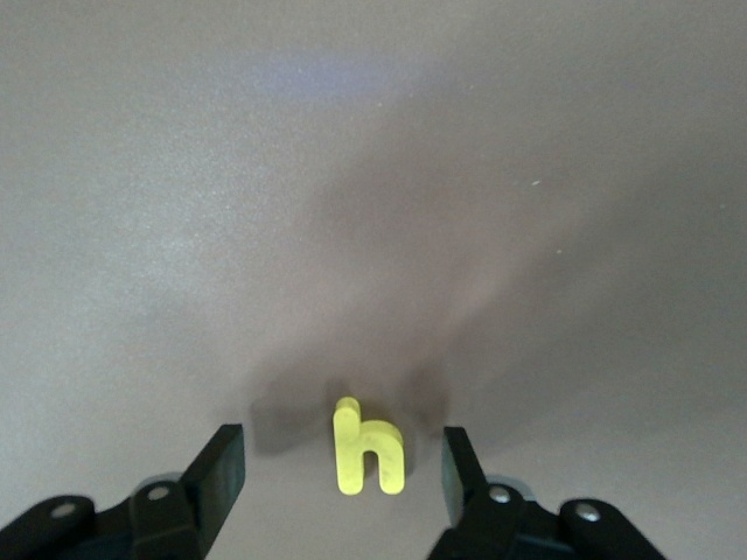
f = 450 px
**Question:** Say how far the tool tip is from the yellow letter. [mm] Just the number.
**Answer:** 16

